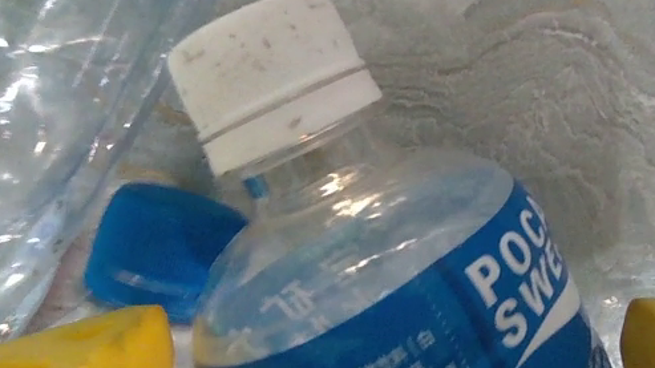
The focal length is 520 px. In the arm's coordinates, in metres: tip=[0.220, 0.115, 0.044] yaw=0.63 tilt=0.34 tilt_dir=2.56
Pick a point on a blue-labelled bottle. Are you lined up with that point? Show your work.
Blue-labelled bottle: at (392, 310)
Going straight down, the gripper lands at: (398, 328)
Offset right in the picture ≈ 0.002 m
Offset up in the picture ≈ 0.015 m
Picture right, in the arm's axes = (cos(yaw), sin(yaw)) = (cos(0.63), sin(0.63)) = (0.808, 0.589)
Picture up, in the arm's axes = (-sin(yaw), cos(yaw)) = (-0.589, 0.808)
Move = offset right × picture right + offset up × picture up = 0.002 × (0.808, 0.589) + 0.015 × (-0.589, 0.808) = (-0.007, 0.013) m
Goal = tip + move = (0.220, 0.115) + (-0.007, 0.013) = (0.213, 0.128) m
Distance to move = √((-0.007)² + 0.013²) = 0.015 m
Lined up (within 0.02 m)? 0.015 < 0.02, so yes
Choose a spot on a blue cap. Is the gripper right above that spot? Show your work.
Blue cap: at (161, 237)
Going straight down, the gripper lands at: (398, 328)
Offset right in the picture ≈ -0.053 m
Offset up in the picture ≈ 0.012 m
Picture right, in the arm's axes = (cos(yaw), sin(yaw)) = (cos(0.63), sin(0.63)) = (0.808, 0.589)
Picture up, in the arm's axes = (-sin(yaw), cos(yaw)) = (-0.589, 0.808)
Move = offset right × picture right + offset up × picture up = -0.053 × (0.808, 0.589) + 0.012 × (-0.589, 0.808) = (-0.050, -0.022) m
Goal = tip + move = (0.220, 0.115) + (-0.050, -0.022) = (0.170, 0.093) m
Distance to move = √((-0.050)² + (-0.022)²) = 0.055 m
Lined up (within 0.02 m)? 0.055 ≥ 0.02, so no
